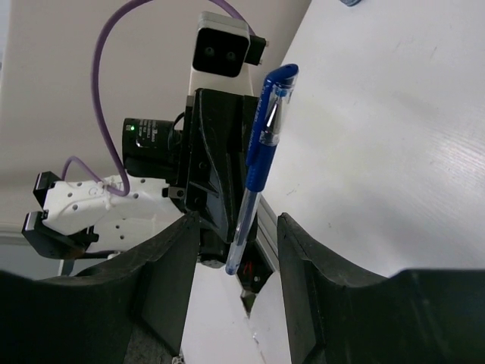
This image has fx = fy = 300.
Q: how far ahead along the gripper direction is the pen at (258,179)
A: 0.4 inches
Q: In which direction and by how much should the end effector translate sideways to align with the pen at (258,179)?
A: Right 0.4 inches
